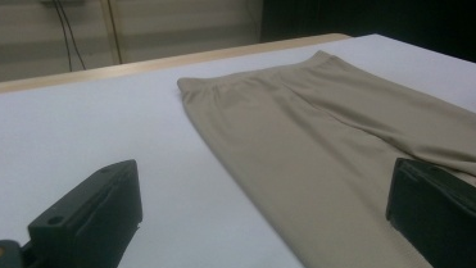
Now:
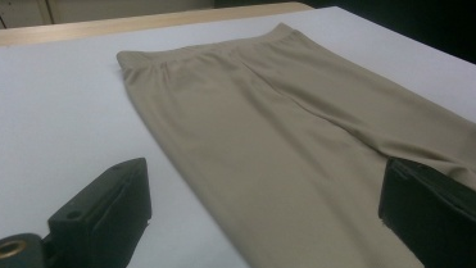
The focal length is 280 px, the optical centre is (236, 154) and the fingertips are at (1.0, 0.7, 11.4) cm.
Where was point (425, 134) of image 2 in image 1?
[466, 140]
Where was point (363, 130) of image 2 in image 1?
[398, 137]
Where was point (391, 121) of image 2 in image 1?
[429, 129]
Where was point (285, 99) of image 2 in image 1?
[321, 113]
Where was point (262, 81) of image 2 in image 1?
[300, 99]
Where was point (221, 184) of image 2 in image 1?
[263, 181]
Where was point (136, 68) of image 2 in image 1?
[192, 90]
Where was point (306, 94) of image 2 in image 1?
[341, 108]
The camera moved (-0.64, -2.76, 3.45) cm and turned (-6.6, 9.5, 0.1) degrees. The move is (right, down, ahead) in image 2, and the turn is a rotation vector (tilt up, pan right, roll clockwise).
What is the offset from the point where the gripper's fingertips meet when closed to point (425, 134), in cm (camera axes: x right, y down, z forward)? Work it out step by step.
In image 1: (466, 140)
Lens distortion: small
Without the rotation = (466, 140) rotated by (6.6, -9.5, -0.1) degrees = (399, 110)
Disparity in x = 399 - 425 = -26 px
Pixels from centre = 399 - 236 = 163 px
Depth = (focal length × move right - pixels from centre × move ahead) / disparity = (280 × (-0.64) - 163 × 3.45) / (-26) = (-179.2 - 562.35) / (-26) = -741.55 / (-26) = 28.5 cm
Right of the camera ≈ 19.5 cm
Down from the camera ≈ -2.1 cm
Offset = (right, down, depth) - fingertips = (19.5, -2.1, 28.5) - (1.0, 0.7, 11.4) = (18.5, -2.8, 17.1) cm
Between the fingers? no
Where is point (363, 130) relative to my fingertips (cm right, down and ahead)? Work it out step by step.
In image 1: (398, 137)
Lens distortion: small
Without the rotation = (398, 137) rotated by (6.6, -9.5, -0.1) degrees = (343, 107)
Disparity in y = 107 - 130 = -23 px
Pixels from centre = 107 - 154 = -47 px
Depth = (focal length × move down - pixels from centre × move ahead) / disparity = (280 × (-2.76) - (-47) × 3.45) / (-23) = (-772.8 - (-162.15)) / (-23) = -610.65 / (-23) = 26.6 cm
Right of the camera = (x - centre x) × depth / focal length = (363 - 236) × 26.6 / 280 = 12.1 cm
Down from the camera = (y - centre y) × depth / focal length = (130 - 154) × 26.6 / 280 = -2.3 cm
Offset = (right, down, depth) - fingertips = (12.1, -2.3, 26.6) - (1.0, 0.7, 11.4) = (11.1, -3.0, 15.2) cm
Between the fingers? no
